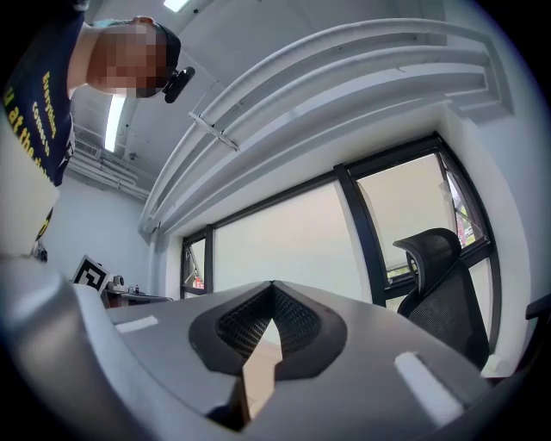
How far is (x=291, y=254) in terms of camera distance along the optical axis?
101.4cm

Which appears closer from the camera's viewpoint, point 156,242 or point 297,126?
point 297,126

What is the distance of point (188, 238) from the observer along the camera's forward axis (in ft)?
6.512

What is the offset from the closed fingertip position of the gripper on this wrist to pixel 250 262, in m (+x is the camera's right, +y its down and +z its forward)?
(-0.232, 0.381, 1.099)

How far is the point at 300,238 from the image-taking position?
101.6 centimetres

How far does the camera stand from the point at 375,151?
747 millimetres

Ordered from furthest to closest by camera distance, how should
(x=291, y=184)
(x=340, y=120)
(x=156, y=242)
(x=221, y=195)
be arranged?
1. (x=156, y=242)
2. (x=221, y=195)
3. (x=291, y=184)
4. (x=340, y=120)

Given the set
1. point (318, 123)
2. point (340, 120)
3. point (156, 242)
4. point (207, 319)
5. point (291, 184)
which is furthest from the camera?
point (156, 242)

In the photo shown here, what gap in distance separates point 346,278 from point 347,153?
0.850 meters

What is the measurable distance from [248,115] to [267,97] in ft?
0.531

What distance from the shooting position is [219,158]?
949 millimetres

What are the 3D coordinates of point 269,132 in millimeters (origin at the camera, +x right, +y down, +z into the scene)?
(-47, -609, 830)

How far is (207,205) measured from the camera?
4.247 feet

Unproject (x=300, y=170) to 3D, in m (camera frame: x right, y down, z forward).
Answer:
(0.187, -0.345, 0.921)

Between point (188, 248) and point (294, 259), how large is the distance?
6.556 feet

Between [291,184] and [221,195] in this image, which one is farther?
[221,195]

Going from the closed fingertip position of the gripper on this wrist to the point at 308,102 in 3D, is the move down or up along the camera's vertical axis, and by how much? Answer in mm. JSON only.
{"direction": "up", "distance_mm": 769}

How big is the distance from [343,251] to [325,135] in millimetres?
781

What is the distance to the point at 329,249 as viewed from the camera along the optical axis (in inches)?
34.31

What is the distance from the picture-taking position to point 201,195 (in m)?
1.403

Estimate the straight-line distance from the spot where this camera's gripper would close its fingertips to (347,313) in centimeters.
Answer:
7.0

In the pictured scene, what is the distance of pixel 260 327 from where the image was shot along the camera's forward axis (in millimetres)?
81

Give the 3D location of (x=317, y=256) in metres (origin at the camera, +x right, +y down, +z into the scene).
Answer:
(0.303, 0.283, 0.902)

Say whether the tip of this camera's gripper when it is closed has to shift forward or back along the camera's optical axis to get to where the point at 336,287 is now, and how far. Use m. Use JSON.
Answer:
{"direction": "forward", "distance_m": 0.663}

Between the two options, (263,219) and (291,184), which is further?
(263,219)

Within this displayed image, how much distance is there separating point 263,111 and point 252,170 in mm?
463

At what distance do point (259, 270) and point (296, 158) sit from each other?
3.168 ft
